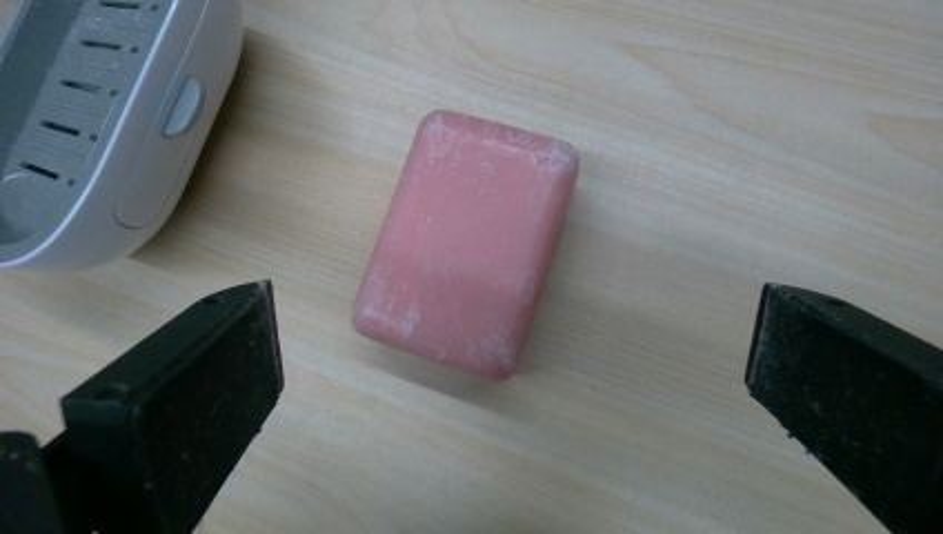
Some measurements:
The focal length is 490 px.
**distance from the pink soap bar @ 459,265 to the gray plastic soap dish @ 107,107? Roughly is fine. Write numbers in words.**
Thirteen centimetres.

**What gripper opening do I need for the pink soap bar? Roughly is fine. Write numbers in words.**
Five centimetres.

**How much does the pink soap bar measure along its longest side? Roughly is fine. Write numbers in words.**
Seven centimetres.

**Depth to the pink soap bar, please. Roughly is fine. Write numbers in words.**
Fourteen centimetres.

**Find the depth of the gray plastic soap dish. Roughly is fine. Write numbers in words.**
Sixteen centimetres.

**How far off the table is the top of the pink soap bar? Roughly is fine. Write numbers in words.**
Three centimetres.

